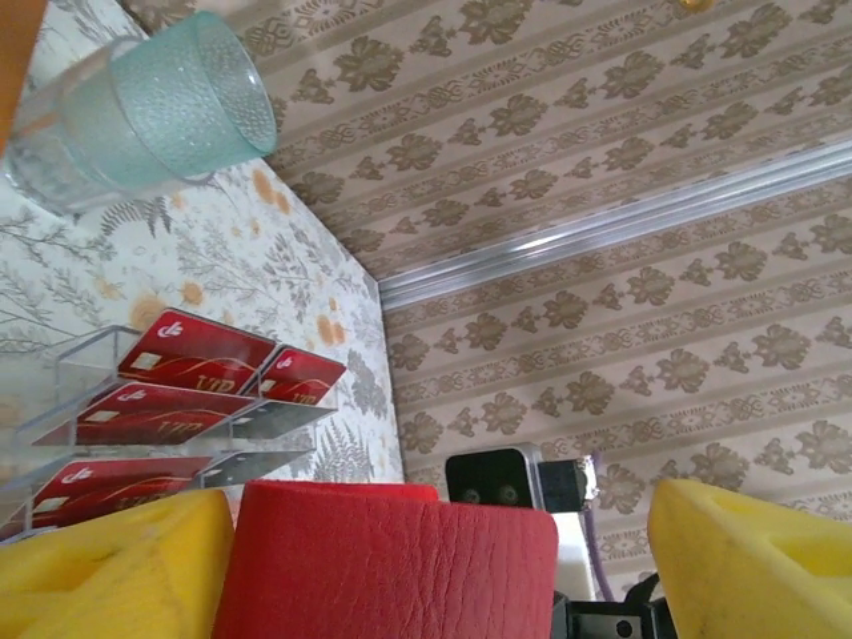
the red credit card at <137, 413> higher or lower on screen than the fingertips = higher
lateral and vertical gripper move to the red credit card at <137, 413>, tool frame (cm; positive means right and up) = -13.4, -6.6
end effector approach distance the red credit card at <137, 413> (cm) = 12.0
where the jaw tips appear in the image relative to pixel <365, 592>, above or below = above
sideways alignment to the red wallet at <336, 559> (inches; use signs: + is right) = -0.6
